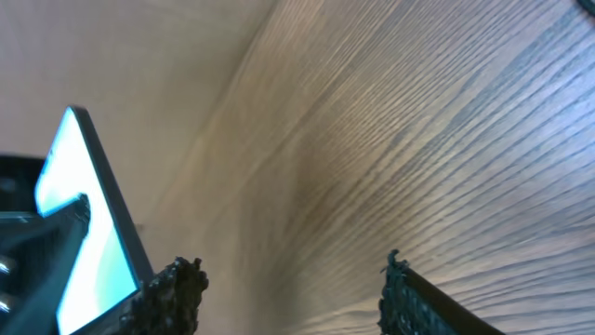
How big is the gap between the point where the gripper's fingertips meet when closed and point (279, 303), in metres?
0.350

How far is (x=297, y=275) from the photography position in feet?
1.251

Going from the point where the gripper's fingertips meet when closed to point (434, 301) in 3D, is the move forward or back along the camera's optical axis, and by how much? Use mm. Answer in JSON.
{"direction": "back", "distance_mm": 29}

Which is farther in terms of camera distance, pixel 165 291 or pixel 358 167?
pixel 358 167

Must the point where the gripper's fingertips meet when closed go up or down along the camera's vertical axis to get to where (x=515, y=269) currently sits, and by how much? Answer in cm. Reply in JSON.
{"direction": "down", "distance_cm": 3.8}

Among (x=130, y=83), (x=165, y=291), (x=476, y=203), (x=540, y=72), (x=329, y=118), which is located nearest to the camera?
(x=165, y=291)

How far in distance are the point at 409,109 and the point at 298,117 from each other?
0.145m

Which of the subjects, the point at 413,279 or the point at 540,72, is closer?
the point at 413,279

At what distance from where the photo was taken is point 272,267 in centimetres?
41.8

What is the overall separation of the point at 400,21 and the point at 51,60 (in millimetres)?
406

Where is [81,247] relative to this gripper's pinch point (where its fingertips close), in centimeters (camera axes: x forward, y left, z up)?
(4.4, 9.9, -0.3)

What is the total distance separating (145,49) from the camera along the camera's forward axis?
401mm

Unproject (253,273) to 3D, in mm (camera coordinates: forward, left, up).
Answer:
(454, 63, -162)

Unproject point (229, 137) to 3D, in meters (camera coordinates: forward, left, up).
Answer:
(0.500, 0.109, 0.047)

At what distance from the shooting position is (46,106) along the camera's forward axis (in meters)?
0.419

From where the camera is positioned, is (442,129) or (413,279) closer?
(413,279)

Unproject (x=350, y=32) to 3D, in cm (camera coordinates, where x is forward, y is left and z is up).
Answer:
(31.2, -5.8, 13.9)

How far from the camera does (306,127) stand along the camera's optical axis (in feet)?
1.193

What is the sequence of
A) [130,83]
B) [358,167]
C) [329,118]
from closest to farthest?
[358,167] < [329,118] < [130,83]

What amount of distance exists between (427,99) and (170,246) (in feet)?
2.182

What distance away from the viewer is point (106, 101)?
449 millimetres

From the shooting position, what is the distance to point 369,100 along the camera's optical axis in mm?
296

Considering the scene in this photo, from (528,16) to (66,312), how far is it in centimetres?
32.3

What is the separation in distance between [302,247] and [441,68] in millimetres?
246

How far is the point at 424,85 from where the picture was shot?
25.5 cm

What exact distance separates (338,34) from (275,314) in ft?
1.199

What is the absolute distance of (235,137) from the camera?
19.09 inches
